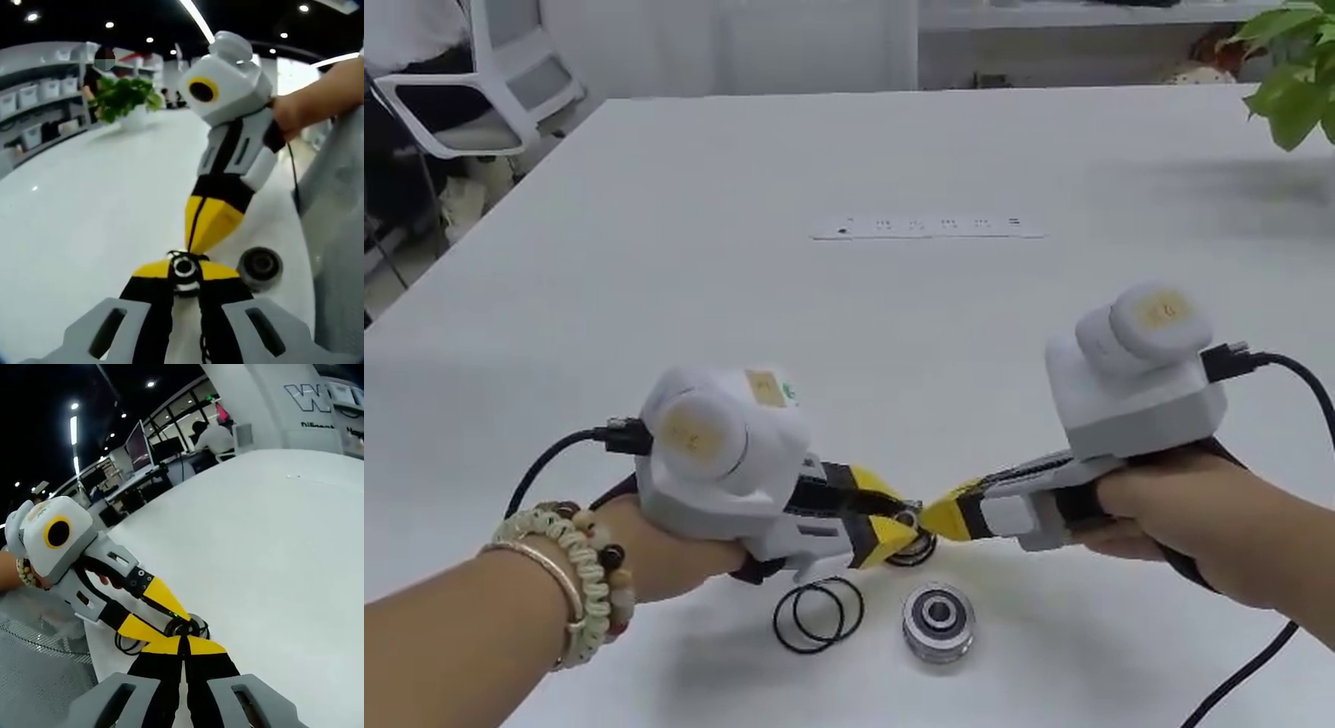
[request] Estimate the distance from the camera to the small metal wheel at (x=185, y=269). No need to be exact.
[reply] The depth is 12 cm.
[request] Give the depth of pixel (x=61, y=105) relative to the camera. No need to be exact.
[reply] Looks like 183 cm.
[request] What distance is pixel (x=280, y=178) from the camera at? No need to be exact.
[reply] It's 27 cm away.
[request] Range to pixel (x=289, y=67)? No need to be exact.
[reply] Roughly 305 cm from the viewpoint.
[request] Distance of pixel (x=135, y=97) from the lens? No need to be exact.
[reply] Its depth is about 63 cm.
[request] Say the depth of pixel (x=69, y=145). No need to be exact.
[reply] I'd say 73 cm.
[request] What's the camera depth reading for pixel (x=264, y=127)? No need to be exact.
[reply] Around 11 cm.
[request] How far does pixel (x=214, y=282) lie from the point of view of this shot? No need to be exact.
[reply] Close to 8 cm.
